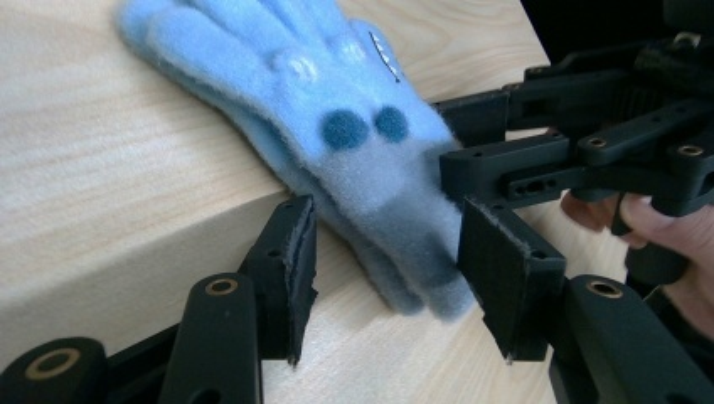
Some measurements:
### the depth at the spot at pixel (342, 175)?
9.4 centimetres

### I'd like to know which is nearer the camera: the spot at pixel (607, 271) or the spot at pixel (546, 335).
the spot at pixel (546, 335)

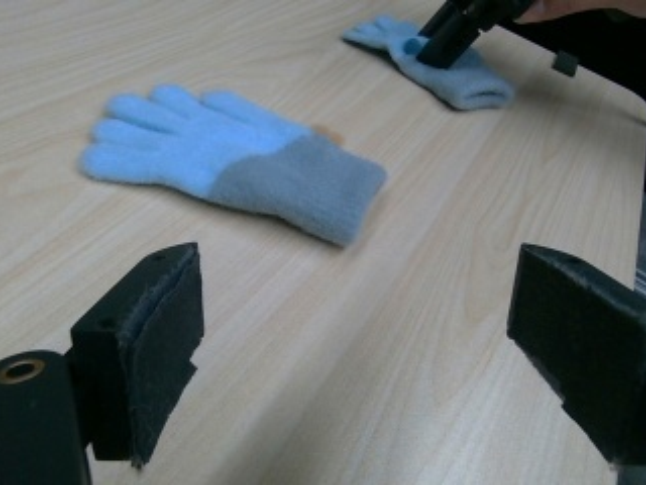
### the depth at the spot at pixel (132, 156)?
19.0 centimetres

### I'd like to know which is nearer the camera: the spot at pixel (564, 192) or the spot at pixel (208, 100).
the spot at pixel (208, 100)

